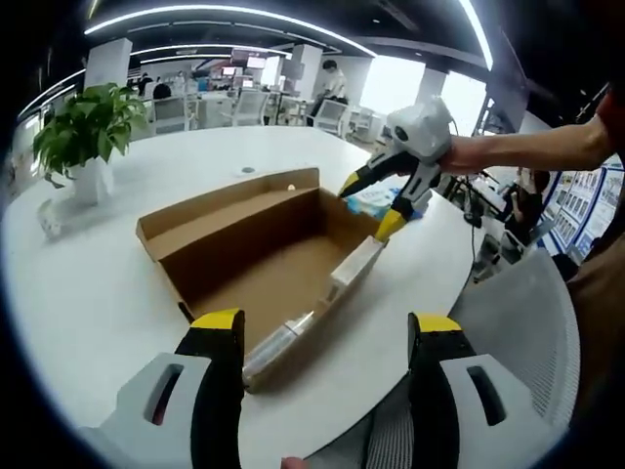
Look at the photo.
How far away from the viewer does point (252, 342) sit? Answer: 209 millimeters
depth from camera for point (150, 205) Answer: 344 millimeters
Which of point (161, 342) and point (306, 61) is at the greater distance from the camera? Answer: point (306, 61)
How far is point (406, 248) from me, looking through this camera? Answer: 432 millimeters
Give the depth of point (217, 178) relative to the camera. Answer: 491 millimeters
